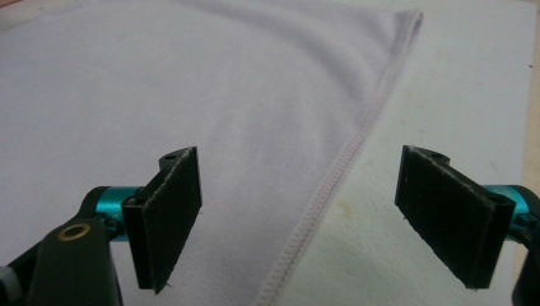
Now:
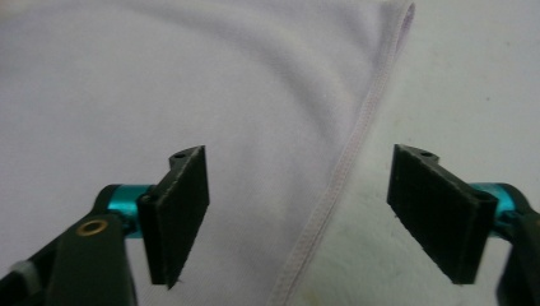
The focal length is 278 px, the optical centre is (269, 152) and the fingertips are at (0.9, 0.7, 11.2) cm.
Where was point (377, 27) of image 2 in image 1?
[393, 28]
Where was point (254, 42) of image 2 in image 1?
[291, 32]
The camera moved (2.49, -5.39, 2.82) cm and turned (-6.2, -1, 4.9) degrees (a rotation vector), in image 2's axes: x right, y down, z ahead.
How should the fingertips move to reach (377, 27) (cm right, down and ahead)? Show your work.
Same point in image 1: (393, 28)
Lens distortion: small
Without the rotation = (393, 28) rotated by (6.2, 1, -4.9) degrees = (393, -23)
Shift in y = -23 − 27 = -50 px
Pixels from centre = -23 − 152 = -175 px
Depth = (focal length × move down − pixels from centre × move ahead) ÷ shift = (278 × (-5.39) − (-175) × 2.82) ÷ (-50) = (-1498.42 − (-493.5)) ÷ (-50) = -1004.92 ÷ (-50) = 20.1 cm
Right of the camera = (x − centre x) × depth ÷ focal length = (377 − 269) × 20.1 ÷ 278 = 7.8 cm
Down from the camera = (y − centre y) × depth ÷ focal length = (27 − 152) × 20.1 ÷ 278 = -9.0 cm
From the fingertips = (right, down, depth) − fingertips = (7.8, -9.0, 20.1) − (0.9, 0.7, 11.2) = (6.9, -9.7, 8.9) cm
Between the fingers? no
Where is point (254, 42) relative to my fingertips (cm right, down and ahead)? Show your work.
Same point in image 1: (291, 32)
Lens distortion: small
Without the rotation = (291, 32) rotated by (6.2, 1, -4.9) degrees = (285, -8)
Shift in y = -8 − 42 = -50 px
Pixels from centre = -8 − 152 = -160 px
Depth = (focal length × move down − pixels from centre × move ahead) ÷ shift = (278 × (-5.39) − (-160) × 2.82) ÷ (-50) = (-1498.42 − (-451.2)) ÷ (-50) = -1047.22 ÷ (-50) = 20.9 cm
Right of the camera = (x − centre x) × depth ÷ focal length = (254 − 269) × 20.9 ÷ 278 = -1.1 cm
Down from the camera = (y − centre y) × depth ÷ focal length = (42 − 152) × 20.9 ÷ 278 = -8.3 cm
From the fingertips = (right, down, depth) − fingertips = (-1.1, -8.3, 20.9) − (0.9, 0.7, 11.2) = (-2.0, -9.0, 9.7) cm
Between the fingers? no
